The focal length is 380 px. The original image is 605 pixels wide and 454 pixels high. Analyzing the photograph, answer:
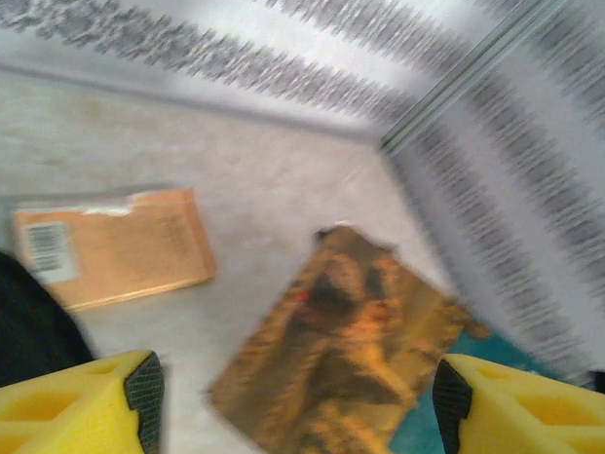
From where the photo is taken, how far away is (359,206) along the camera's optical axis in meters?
0.67

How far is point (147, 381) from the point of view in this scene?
86mm

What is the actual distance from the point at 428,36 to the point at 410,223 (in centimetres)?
32.7

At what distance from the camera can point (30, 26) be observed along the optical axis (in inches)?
16.29

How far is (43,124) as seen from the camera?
414 millimetres

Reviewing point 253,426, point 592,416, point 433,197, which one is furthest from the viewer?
point 433,197

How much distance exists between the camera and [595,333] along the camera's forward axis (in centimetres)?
59.6

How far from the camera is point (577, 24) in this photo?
0.61 metres

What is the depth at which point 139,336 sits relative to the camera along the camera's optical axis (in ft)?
1.17

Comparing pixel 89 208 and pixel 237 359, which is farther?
pixel 89 208

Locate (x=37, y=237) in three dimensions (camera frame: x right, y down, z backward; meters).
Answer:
(-0.232, 0.009, -0.328)

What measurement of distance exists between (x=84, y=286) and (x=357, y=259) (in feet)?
0.79

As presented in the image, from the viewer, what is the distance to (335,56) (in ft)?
2.01

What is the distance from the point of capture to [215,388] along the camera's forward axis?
23.6 centimetres

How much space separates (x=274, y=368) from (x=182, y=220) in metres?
0.23

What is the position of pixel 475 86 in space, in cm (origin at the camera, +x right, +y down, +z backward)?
(33.2, -26.9, -73.8)

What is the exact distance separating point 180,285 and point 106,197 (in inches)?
5.09

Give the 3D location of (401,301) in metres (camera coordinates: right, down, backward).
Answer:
(0.070, 0.052, -0.271)

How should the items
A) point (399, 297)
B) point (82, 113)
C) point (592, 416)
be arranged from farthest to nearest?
point (82, 113), point (399, 297), point (592, 416)

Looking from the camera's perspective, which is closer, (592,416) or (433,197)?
(592,416)

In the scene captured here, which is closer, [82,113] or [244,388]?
[244,388]

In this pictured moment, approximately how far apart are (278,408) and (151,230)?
0.24 meters

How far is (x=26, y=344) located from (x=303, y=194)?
16.99 inches
